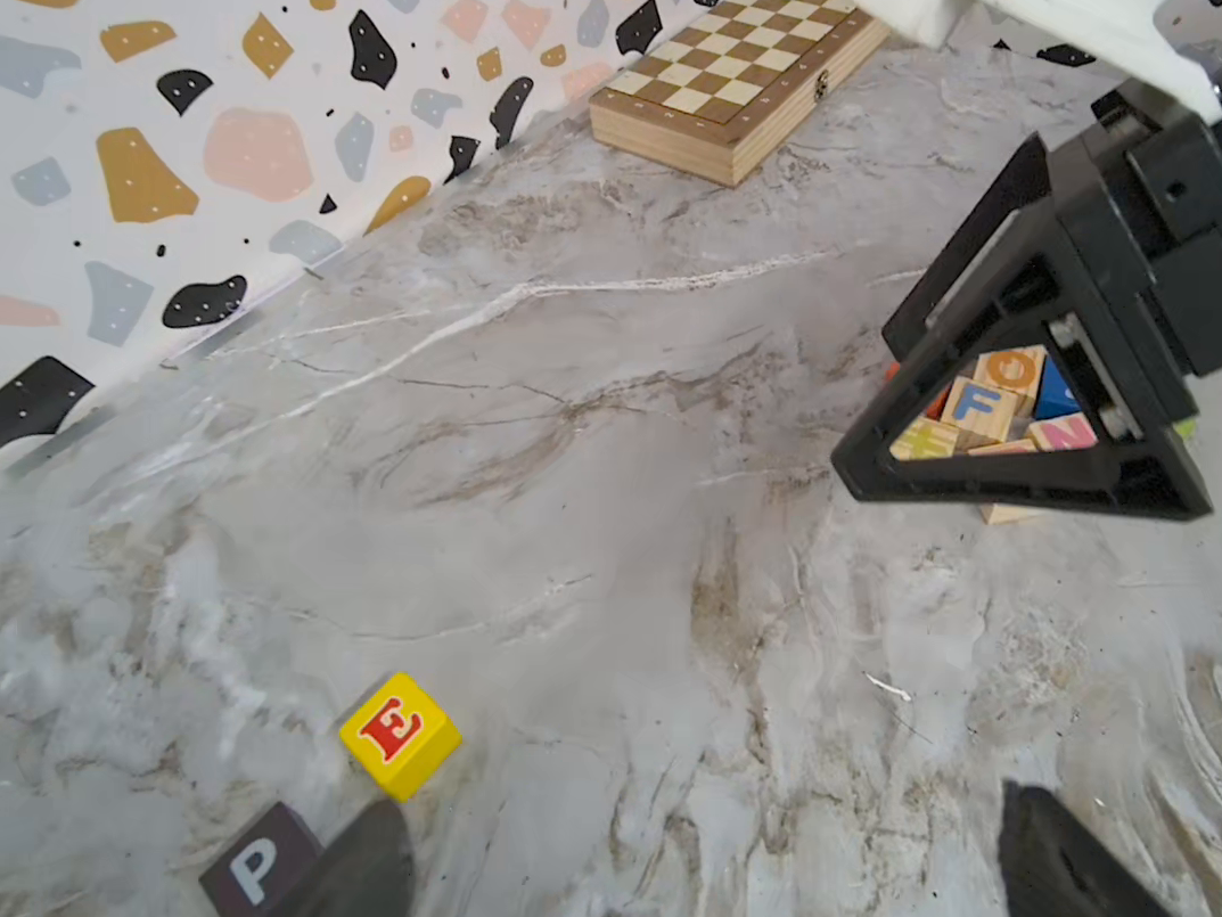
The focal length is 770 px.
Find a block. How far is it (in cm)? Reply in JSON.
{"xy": [403, 733], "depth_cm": 27.1}
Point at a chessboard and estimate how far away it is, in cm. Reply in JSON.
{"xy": [738, 78], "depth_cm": 54.1}
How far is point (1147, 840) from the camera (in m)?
0.256
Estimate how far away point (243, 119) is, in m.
0.441
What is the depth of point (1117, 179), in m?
0.163
